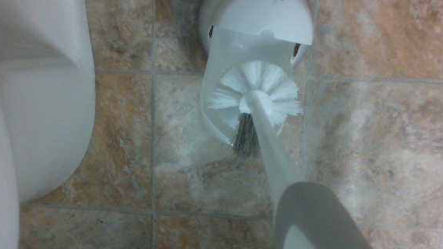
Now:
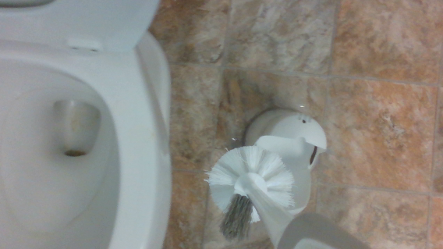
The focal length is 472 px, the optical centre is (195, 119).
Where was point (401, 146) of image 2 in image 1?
[435, 13]
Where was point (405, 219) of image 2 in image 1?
[432, 119]
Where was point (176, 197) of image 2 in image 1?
[111, 109]
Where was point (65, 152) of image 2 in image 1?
out of view
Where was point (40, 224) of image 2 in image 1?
out of view
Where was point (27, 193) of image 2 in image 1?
out of view
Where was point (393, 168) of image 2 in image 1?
[420, 48]
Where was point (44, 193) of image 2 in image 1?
out of view
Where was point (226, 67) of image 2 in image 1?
out of view
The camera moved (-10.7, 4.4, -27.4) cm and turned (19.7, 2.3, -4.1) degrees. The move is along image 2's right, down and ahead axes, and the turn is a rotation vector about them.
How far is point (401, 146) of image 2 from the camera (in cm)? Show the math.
Same point in image 1: (435, 13)
Lens distortion: small
With the camera's turn undone = (435, 13) rotated by (-19.7, -2.3, 4.1) degrees = (410, 194)
Disparity in y = 194 - 146 = 48 px
Pixels from centre = 194 - 119 = 75 px
Depth = (focal length * move down - pixels from centre * move ahead) / disparity = (472 * 4.4 - 75 * (-27.4)) / 48 = (2076.8 - (-2055)) / 48 = 4131.8 / 48 = 86.1 cm
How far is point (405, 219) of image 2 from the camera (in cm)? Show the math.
Same point in image 1: (432, 119)
Lens distortion: small
With the camera's turn undone = (432, 119) rotated by (-19.7, -2.3, 4.1) degrees = (417, 304)
Disparity in y = 304 - 219 = 85 px
Pixels from centre = 304 - 119 = 185 px
Depth = (focal length * move down - pixels from centre * move ahead) / disparity = (472 * 4.4 - 185 * (-27.4)) / 85 = (2076.8 - (-5069)) / 85 = 7145.8 / 85 = 84.1 cm
